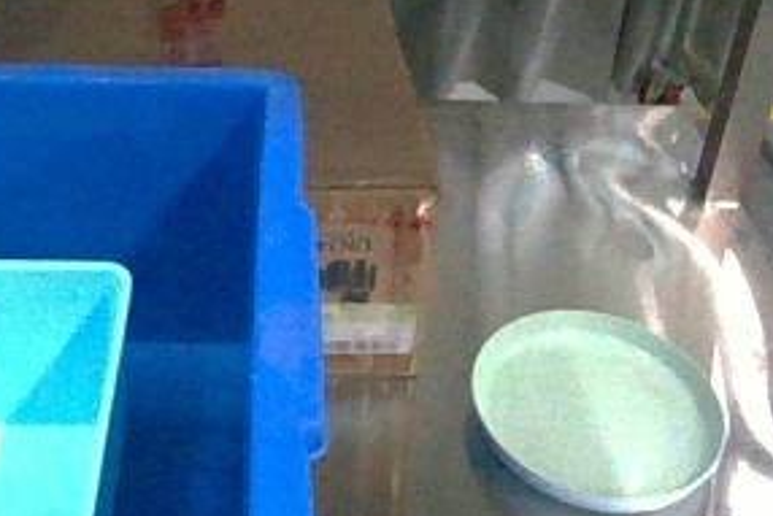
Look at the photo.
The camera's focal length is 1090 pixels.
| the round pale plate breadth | 17.9 cm |
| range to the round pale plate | 81.3 cm |
